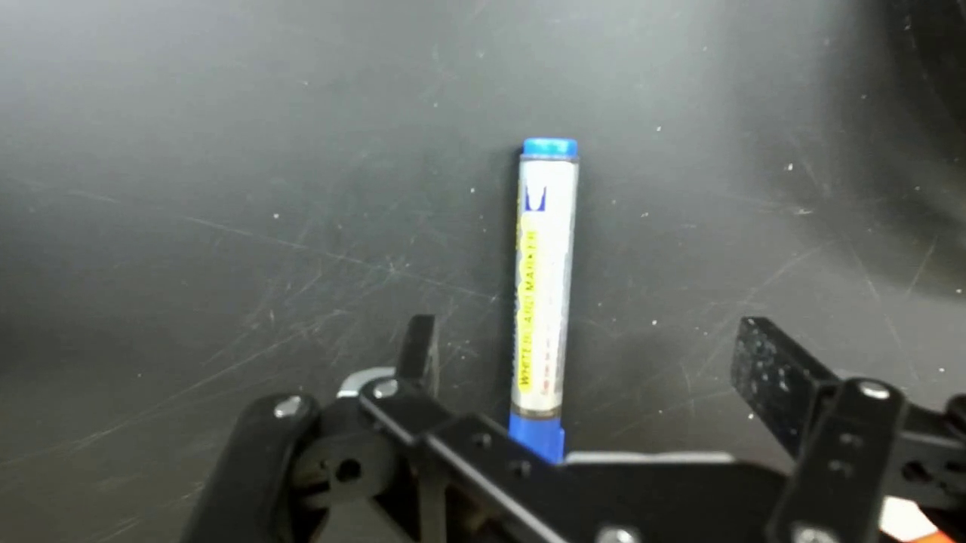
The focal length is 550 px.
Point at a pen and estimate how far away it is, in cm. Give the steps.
Pixel: (546, 286)
Edges: (515, 298), (569, 301)
Span in the image = √((569 - 515)² + (301 - 298)²) = 54 px
Physical span ≈ 1.8 cm
Distance from the camera = focal length · physical span / span in the image = 550 · 1.8 / 54 = 18.3 cm
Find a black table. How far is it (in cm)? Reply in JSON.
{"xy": [226, 151], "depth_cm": 17.6}
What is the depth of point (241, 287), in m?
0.18
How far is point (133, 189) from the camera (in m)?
0.18
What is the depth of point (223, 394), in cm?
19.2
